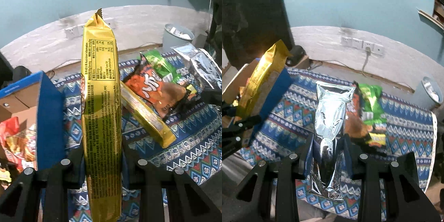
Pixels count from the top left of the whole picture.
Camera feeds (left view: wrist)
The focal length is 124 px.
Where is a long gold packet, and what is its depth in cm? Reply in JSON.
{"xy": [100, 95], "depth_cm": 9.2}
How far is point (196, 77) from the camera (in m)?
0.113
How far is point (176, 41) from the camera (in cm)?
64.6
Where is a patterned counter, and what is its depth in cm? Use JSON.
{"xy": [194, 152], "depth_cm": 22.2}
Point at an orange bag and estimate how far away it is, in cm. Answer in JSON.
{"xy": [154, 94], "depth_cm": 27.0}
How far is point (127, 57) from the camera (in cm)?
92.3
